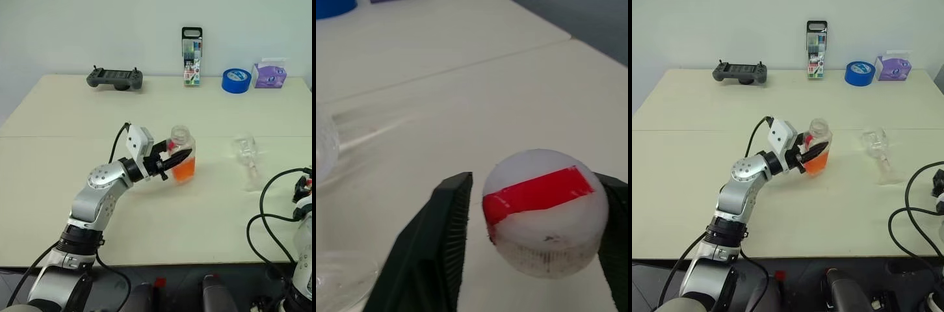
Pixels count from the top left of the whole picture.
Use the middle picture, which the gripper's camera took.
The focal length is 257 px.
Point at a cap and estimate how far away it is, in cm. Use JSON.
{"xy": [545, 207], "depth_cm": 6.8}
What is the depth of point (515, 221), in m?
0.069
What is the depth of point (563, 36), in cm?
38.4
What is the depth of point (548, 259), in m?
0.069
